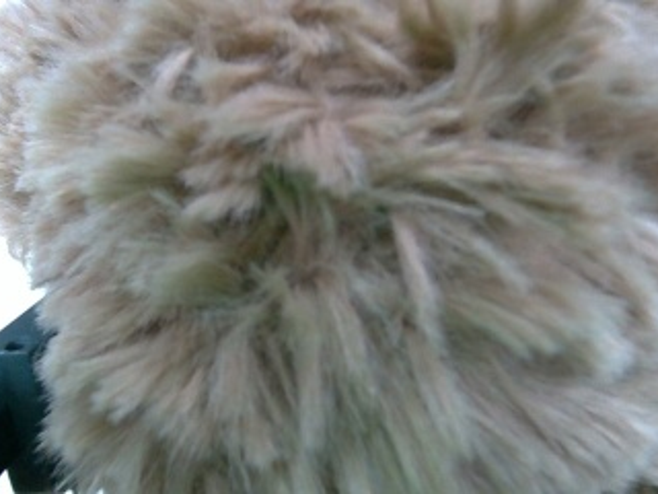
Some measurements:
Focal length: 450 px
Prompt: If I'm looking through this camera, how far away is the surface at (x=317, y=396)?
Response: 5.6 cm

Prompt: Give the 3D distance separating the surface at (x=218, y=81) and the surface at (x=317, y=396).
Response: 4.2 cm

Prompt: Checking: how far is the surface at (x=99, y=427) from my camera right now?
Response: 6.1 cm

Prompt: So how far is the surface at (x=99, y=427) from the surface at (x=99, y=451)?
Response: 0.4 cm

